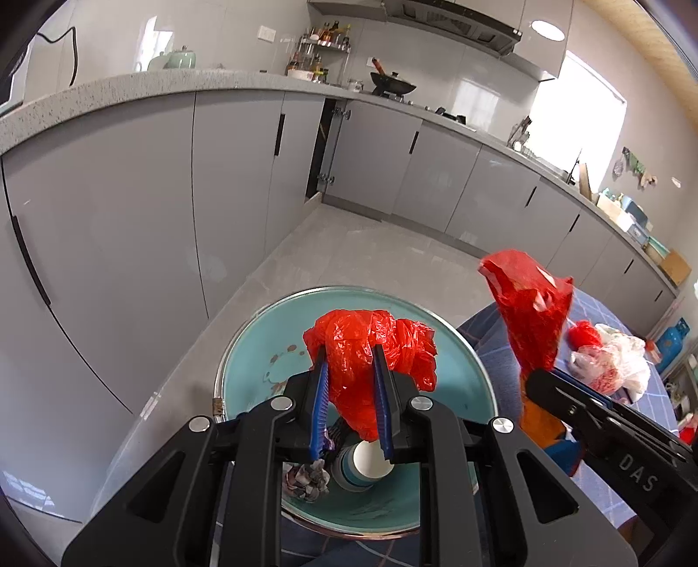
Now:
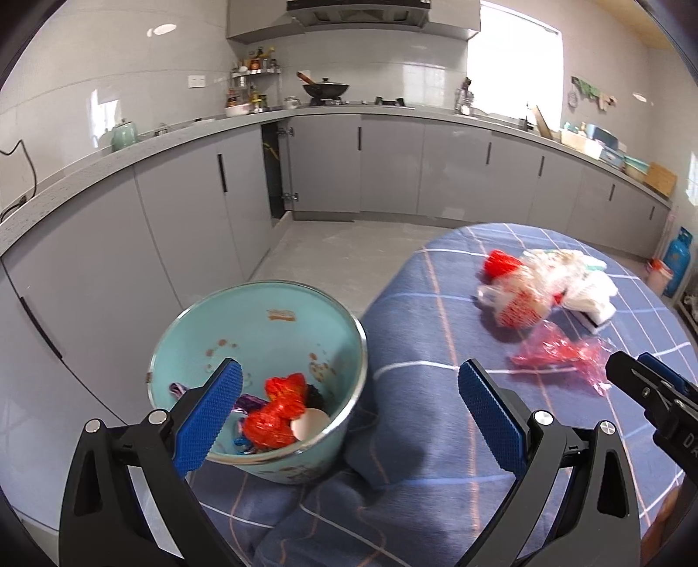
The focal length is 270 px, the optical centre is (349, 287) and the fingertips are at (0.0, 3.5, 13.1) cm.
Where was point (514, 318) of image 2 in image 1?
[598, 389]
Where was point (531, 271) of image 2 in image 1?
[617, 351]
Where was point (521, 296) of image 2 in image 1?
[610, 373]
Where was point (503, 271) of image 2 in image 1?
[589, 342]
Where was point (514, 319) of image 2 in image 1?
[598, 390]
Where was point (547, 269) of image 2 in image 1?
[626, 352]
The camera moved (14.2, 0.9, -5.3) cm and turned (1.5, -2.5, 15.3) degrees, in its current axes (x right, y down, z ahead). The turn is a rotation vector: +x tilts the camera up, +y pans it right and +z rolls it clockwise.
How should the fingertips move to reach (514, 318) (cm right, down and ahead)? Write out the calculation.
Same point in image 1: (598, 389)
Lens distortion: too large to triangulate
Depth ≈ 21.7 cm
Right of the camera ≈ 15.3 cm
Down from the camera ≈ 2.9 cm
Offset = (right, down, depth) - fingertips = (15.3, 2.9, 21.7) - (0.0, 3.5, 13.1) = (15.3, -0.6, 8.6) cm
Is that point where the fingertips would close? no
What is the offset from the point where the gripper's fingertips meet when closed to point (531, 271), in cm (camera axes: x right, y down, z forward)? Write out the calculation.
Same point in image 1: (617, 351)
Lens distortion: too large to triangulate
Depth ≈ 21.7 cm
Right of the camera ≈ 17.5 cm
Down from the camera ≈ -1.5 cm
Offset = (right, down, depth) - fingertips = (17.5, -1.5, 21.7) - (0.0, 3.5, 13.1) = (17.5, -5.0, 8.6) cm
Is that point where the fingertips would close? no
